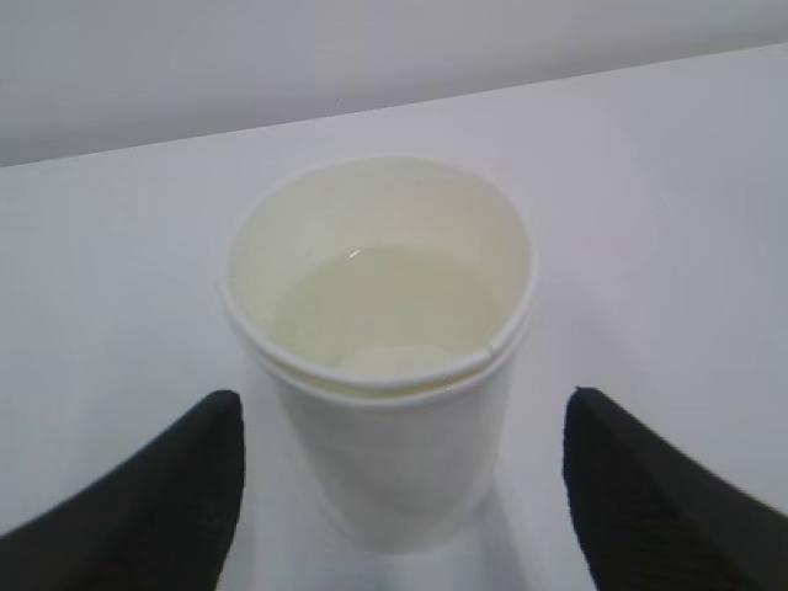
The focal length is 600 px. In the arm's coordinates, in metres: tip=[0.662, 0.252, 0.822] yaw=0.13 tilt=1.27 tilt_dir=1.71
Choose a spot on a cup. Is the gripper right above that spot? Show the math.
Cup: pixel (398, 446)
Going straight down, the gripper lands at: (405, 434)
Gap right in the picture ≈ -0.003 m
Gap up in the picture ≈ 0.002 m
Picture right, in the arm's axes = (cos(yaw), sin(yaw)) = (cos(0.13), sin(0.13)) = (0.992, 0.130)
Picture up, in the arm's axes = (-sin(yaw), cos(yaw)) = (-0.130, 0.992)
Move = gap right × picture right + gap up × picture up = -0.003 × (0.992, 0.130) + 0.002 × (-0.130, 0.992) = (-0.003, 0.002) m
New position = tip + move = (0.662, 0.252) + (-0.003, 0.002) = (0.659, 0.254) m
Length of the move = √((-0.003)² + 0.002²) = 0.004 m
Lined up (within 0.02 m)? 0.004 < 0.02, so yes
